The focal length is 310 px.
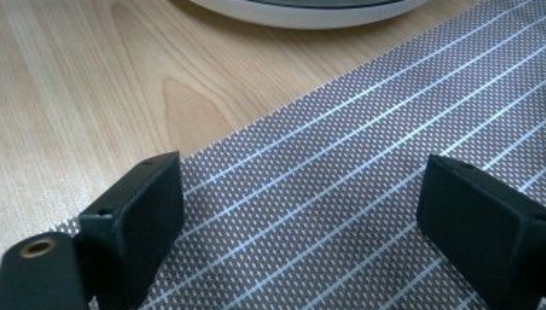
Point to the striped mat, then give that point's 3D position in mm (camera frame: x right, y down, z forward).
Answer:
[366, 164], at (34, 3, 113)

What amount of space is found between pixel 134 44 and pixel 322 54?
0.280ft

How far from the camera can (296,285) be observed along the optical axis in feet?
0.303

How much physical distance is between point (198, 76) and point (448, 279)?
11.8 cm

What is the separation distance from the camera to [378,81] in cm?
13.4

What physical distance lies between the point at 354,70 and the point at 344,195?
0.197 ft

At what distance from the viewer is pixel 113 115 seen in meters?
0.120

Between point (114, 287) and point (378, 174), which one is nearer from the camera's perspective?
point (114, 287)

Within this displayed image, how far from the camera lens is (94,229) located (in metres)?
0.061

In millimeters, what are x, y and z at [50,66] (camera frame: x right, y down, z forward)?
(-96, -38, 132)

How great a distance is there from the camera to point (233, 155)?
11.3 cm

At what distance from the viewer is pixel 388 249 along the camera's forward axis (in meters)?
0.099

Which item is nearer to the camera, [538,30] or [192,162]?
[192,162]

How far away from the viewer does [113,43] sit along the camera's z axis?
140 mm

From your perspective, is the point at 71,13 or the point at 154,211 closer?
the point at 154,211

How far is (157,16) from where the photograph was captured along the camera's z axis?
150mm

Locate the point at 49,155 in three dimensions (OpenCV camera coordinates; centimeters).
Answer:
(-8.2, 0.0, 11.1)

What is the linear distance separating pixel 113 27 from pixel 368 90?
121 mm
